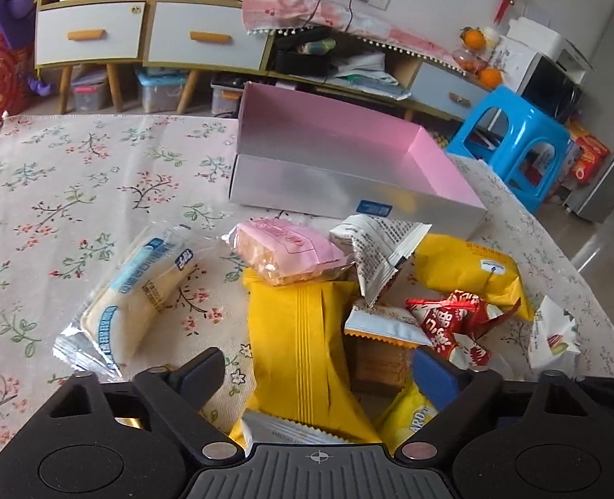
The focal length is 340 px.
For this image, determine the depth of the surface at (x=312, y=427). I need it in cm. roughly 13.9 cm
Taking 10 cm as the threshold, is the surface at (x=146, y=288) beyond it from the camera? yes
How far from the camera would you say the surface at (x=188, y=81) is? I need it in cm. roughly 97.3 cm
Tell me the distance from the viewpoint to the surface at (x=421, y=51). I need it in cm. roughly 103.3 cm
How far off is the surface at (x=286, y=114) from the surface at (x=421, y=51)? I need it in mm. roughly 945 mm
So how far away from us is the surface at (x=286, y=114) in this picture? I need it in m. roughly 0.399 m
